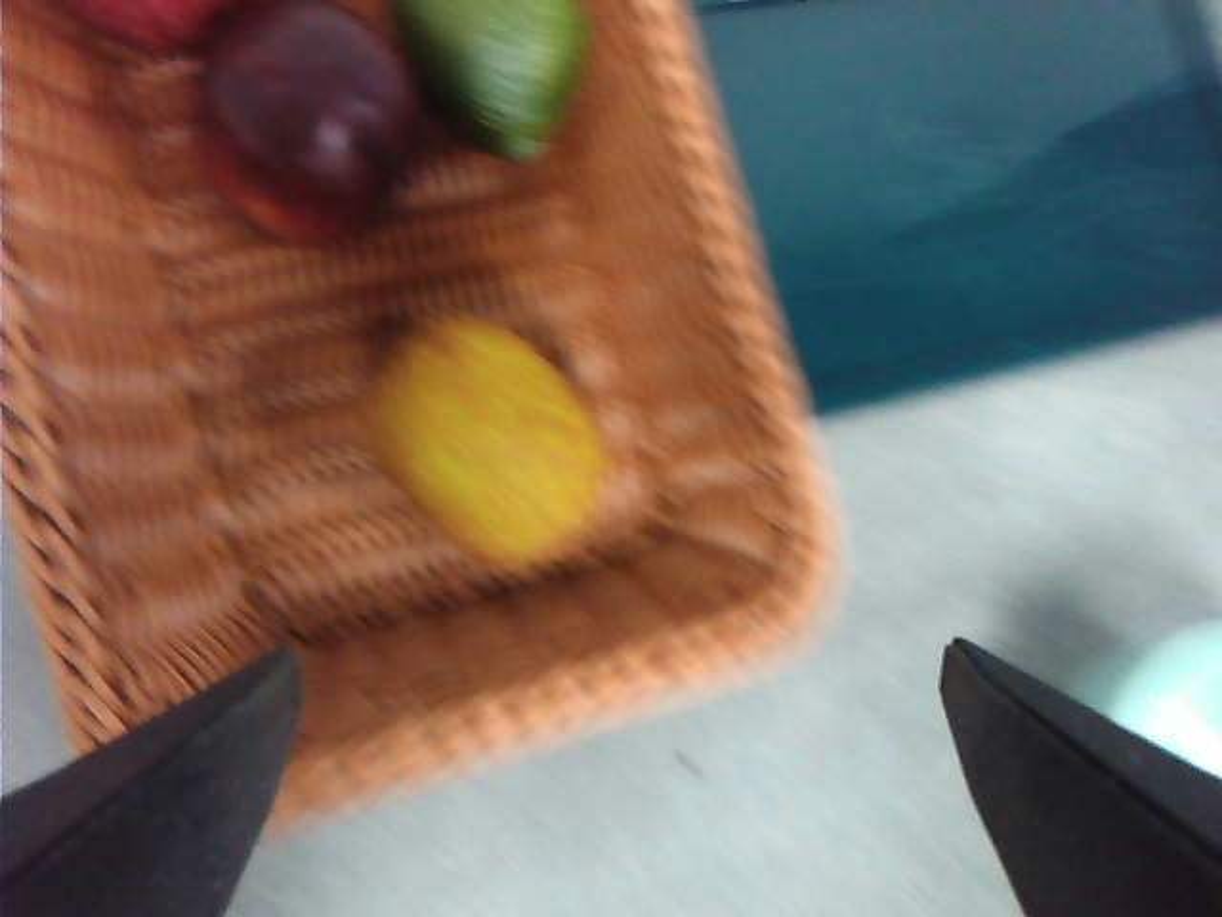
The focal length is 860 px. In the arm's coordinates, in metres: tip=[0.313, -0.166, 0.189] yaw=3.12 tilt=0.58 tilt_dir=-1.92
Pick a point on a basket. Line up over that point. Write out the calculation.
Basket: at (615, 660)
Spot straight below the gripper: (542, 649)
Gap right in the image ≈ 0.017 m
Gap up in the image ≈ -0.003 m
Image right, in the arm's axes = (cos(yaw), sin(yaw)) = (cos(3.12), sin(3.12)) = (-1.000, 0.022)
Image up, in the arm's axes = (-sin(yaw), cos(yaw)) = (-0.022, -1.000)
Move = gap right · image right + gap up · image up = 0.017 · (-1.000, 0.022) + (-0.003) · (-0.022, -1.000) = (-0.017, 0.003) m
Target = tip + move = (0.313, -0.166) + (-0.017, 0.003) = (0.296, -0.163) m
Distance to move = √((-0.017)² + 0.003²) = 0.017 m
Lined up already (within 0.02 m)? 0.017 < 0.02, so yes
